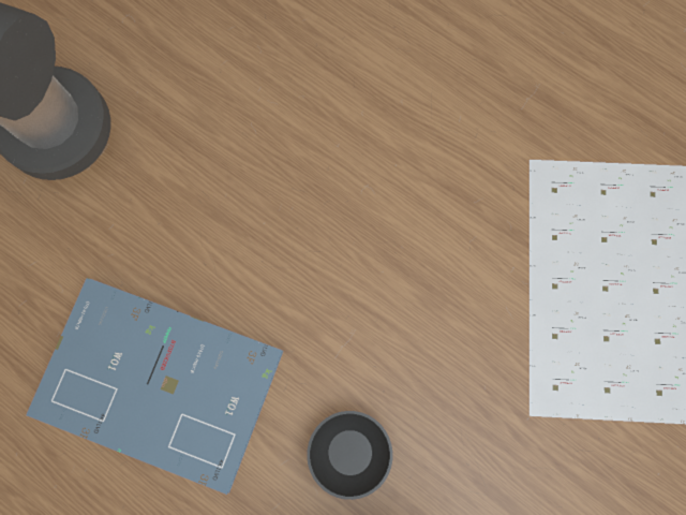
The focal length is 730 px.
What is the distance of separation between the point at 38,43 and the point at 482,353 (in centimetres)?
55.9

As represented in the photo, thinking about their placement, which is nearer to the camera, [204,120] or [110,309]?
[110,309]

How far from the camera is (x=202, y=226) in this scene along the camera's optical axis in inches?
33.89

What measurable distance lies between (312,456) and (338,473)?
39mm

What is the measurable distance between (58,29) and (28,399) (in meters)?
0.453

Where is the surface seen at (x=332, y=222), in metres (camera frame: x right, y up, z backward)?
(-0.012, 0.041, -0.859)

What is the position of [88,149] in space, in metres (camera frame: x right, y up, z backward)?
(-0.295, 0.125, -0.848)

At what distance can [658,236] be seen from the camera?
2.779ft

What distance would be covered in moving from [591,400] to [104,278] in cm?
56.9

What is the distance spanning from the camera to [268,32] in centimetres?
90.8

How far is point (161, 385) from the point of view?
2.662 feet

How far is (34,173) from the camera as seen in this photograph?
0.848 meters

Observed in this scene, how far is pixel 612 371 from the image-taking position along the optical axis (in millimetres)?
818

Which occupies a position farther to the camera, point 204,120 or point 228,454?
point 204,120

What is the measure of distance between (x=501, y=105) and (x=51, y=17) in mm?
568

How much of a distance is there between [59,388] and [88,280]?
0.407 ft

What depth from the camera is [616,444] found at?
80.3 centimetres

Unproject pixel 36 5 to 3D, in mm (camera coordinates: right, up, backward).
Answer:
(-385, 316, -922)

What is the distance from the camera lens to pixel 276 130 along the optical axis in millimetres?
882

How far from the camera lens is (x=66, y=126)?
0.832 metres
